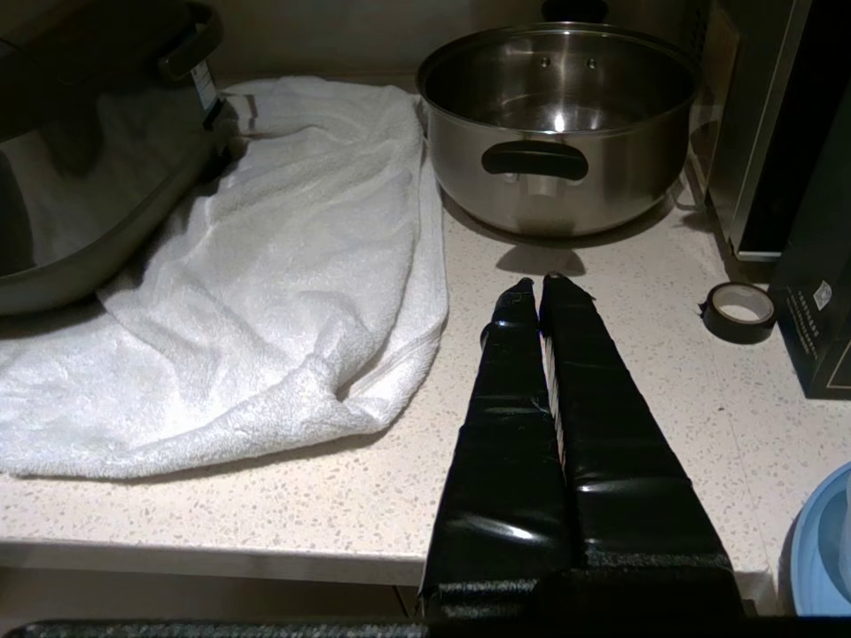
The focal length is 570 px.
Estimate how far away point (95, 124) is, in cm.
41.3
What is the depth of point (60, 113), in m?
0.383
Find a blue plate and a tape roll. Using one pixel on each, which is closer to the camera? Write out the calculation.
Blue plate: at (822, 599), depth ~ 28.4 cm
Tape roll: at (739, 315), depth ~ 44.1 cm
Compare the depths: 28.4 < 44.1
Closer: blue plate
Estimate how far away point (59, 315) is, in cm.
45.4
